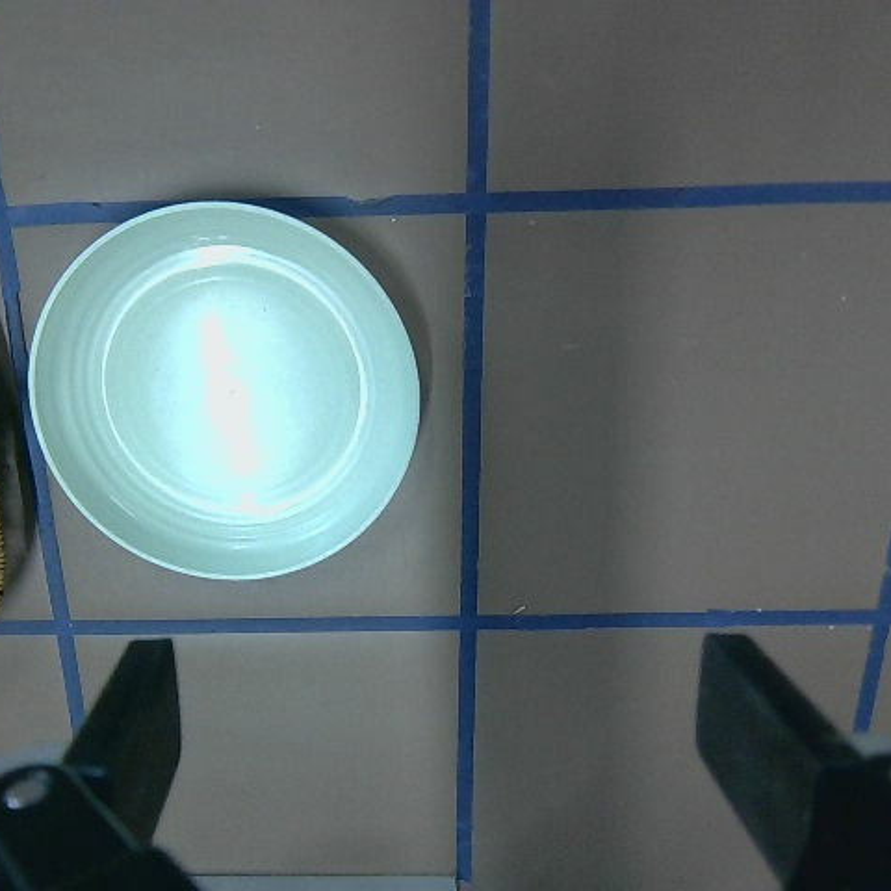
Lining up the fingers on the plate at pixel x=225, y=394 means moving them 4 in to the left and 0 in up.
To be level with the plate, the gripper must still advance 12 in.
